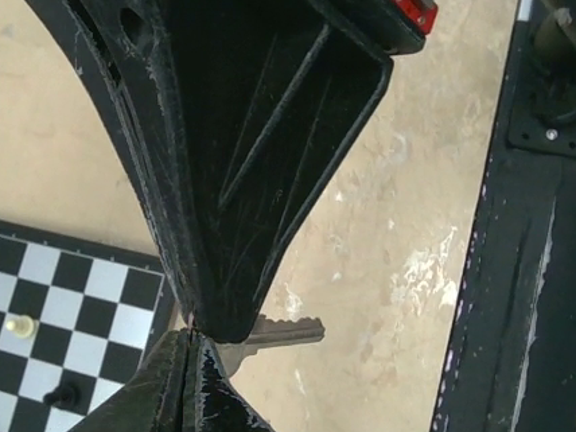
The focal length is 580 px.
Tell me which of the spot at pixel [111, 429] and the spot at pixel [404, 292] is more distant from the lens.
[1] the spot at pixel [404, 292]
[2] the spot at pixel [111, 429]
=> 1
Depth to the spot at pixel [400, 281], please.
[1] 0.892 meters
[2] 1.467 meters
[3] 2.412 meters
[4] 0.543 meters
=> 4
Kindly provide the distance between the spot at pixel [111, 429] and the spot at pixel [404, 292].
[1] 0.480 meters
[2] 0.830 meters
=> 1
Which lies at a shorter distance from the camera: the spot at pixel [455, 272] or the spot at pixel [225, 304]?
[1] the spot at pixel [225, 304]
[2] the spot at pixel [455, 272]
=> 1
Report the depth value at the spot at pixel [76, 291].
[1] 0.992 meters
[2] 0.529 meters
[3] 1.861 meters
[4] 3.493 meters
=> 2
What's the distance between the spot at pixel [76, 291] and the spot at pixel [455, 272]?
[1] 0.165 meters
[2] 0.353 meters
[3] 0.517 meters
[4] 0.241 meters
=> 2
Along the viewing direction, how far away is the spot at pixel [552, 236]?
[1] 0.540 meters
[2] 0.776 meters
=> 1
